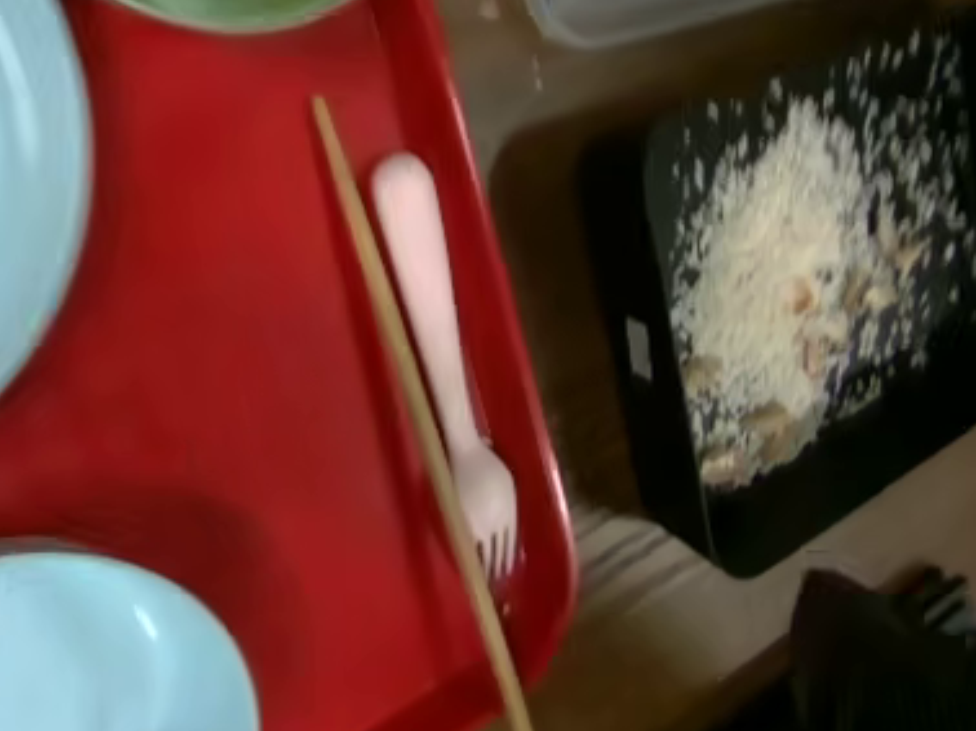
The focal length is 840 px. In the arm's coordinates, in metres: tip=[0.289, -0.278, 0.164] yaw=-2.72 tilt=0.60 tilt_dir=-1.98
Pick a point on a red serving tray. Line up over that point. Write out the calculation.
Red serving tray: at (189, 442)
Spot straight below the gripper: (125, 395)
Error right in the picture ~ 0.019 m
Error up in the picture ~ -0.016 m
Picture right, in the arm's axes = (cos(yaw), sin(yaw)) = (cos(-2.72), sin(-2.72)) = (-0.912, -0.409)
Picture up, in the arm's axes = (-sin(yaw), cos(yaw)) = (0.409, -0.912)
Move = error right * picture right + error up * picture up = 0.019 * (-0.912, -0.409) + (-0.016) * (0.409, -0.912) = (-0.024, 0.007) m
Goal = tip + move = (0.289, -0.278) + (-0.024, 0.007) = (0.265, -0.271) m
Distance to move = sqrt((-0.024)**2 + 0.007**2) = 0.025 m
Lined up before moving (within 0.02 m)? 0.025 >= 0.02, so no
